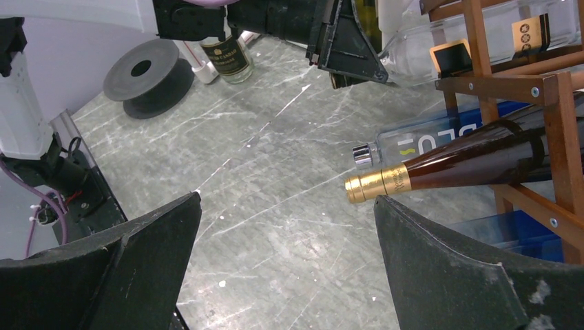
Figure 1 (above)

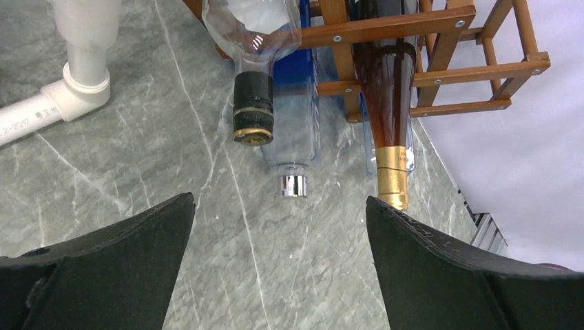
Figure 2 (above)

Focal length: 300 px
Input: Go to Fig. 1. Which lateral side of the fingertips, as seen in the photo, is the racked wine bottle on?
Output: Right
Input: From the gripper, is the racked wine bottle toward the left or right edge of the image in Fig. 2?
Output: Right
